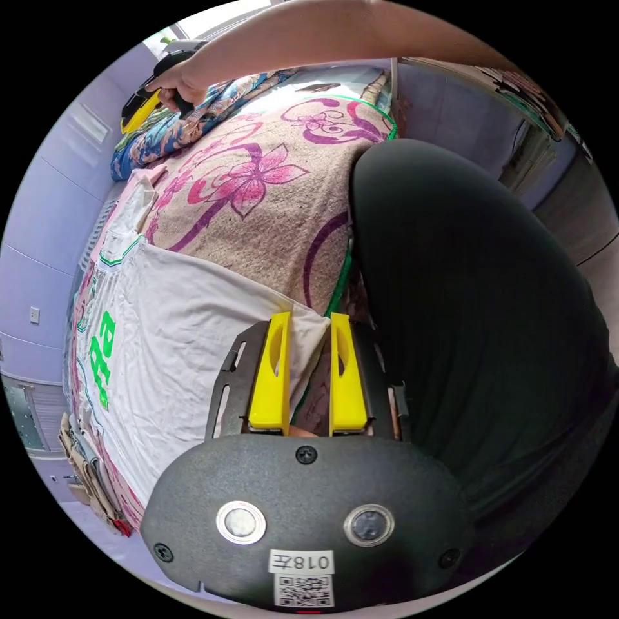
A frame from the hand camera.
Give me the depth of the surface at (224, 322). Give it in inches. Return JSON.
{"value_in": 7.2}

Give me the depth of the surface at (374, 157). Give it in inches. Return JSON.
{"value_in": 5.8}

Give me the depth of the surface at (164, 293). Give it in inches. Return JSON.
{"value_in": 7.8}

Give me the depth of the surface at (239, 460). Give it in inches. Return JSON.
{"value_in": 1.7}

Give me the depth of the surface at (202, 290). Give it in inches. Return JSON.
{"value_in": 7.3}

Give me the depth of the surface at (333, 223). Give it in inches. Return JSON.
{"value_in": 7.6}

